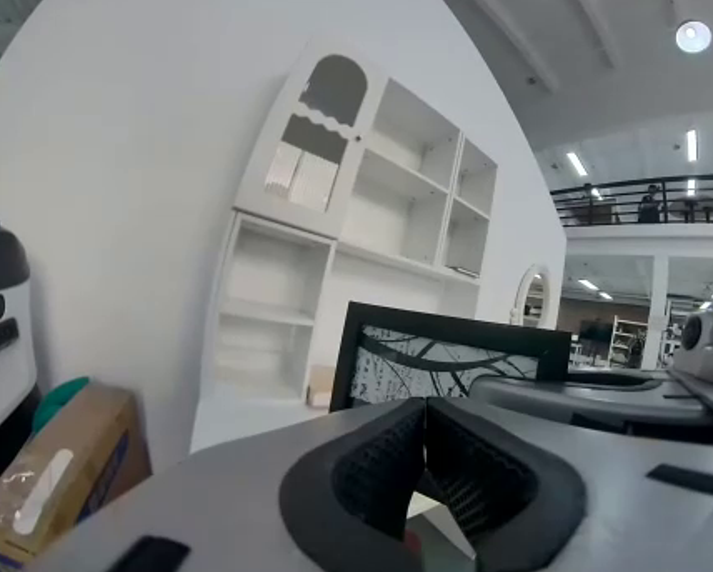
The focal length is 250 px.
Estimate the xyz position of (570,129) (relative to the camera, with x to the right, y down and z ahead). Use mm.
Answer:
(2252, -1770, 1810)

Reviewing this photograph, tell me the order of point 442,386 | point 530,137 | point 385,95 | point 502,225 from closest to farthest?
point 442,386
point 385,95
point 502,225
point 530,137

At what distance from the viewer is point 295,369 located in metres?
0.83

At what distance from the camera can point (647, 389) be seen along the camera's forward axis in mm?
56

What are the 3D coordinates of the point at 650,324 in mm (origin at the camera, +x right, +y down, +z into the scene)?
(3992, 623, 1977)

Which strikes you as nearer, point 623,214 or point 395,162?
point 395,162

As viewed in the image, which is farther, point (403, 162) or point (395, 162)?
point (403, 162)

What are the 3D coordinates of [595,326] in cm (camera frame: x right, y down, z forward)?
(531.7, 101.4, 403.2)

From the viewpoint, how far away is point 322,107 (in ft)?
2.19

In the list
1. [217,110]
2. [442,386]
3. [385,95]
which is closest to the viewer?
[442,386]

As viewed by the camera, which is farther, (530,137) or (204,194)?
(530,137)

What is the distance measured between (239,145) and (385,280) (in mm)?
772

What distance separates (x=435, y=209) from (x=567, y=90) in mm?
2599

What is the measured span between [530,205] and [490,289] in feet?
2.81

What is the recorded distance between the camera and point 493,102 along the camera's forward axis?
1286 millimetres

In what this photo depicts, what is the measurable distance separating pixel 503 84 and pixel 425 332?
3.28 meters

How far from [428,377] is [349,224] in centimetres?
92.9

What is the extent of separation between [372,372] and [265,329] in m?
0.82

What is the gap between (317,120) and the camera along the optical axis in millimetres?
668

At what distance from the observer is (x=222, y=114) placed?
0.74 metres

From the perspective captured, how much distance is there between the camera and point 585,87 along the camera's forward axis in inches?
56.80

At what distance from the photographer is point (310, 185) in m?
0.69

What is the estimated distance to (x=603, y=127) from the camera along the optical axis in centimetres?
151.7
